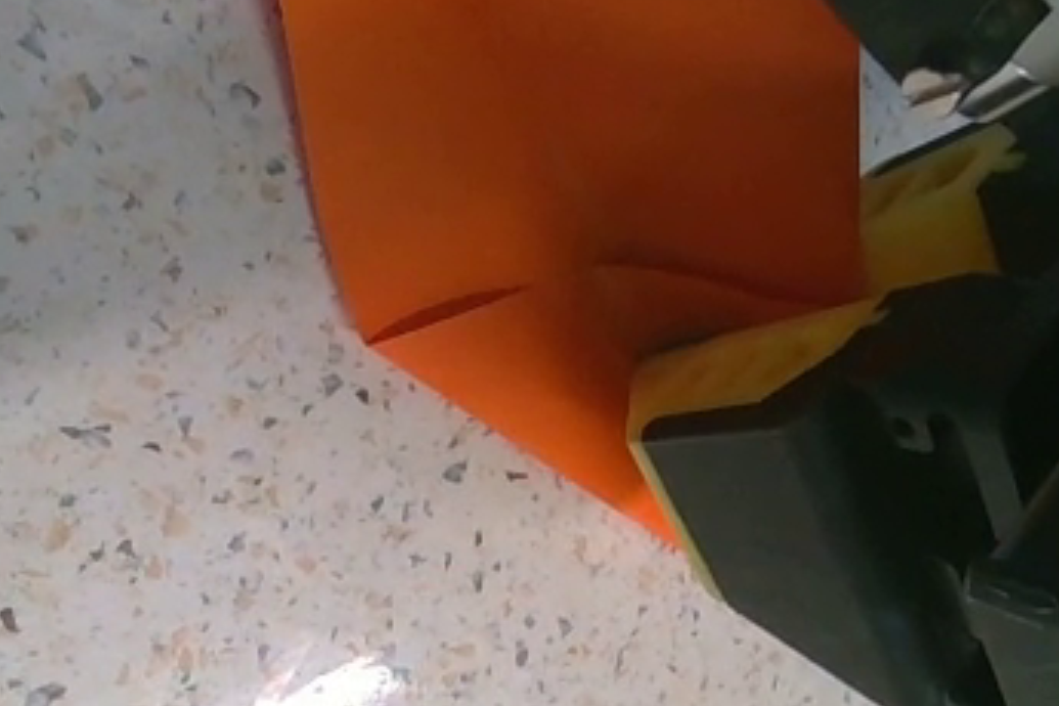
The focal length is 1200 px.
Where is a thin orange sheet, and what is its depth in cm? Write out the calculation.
Pixel: (575, 99)
Edges: (307, 157), (851, 59)
Size in the image = √((851 - 307)² + (157 - 59)²) = 553 px
True size ≈ 7.3 cm
Depth = focal length × true size / size in the image = 1200 × 7.3 / 553 = 15.8 cm
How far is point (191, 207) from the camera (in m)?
0.162
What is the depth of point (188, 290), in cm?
16.3
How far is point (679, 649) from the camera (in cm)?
21.9
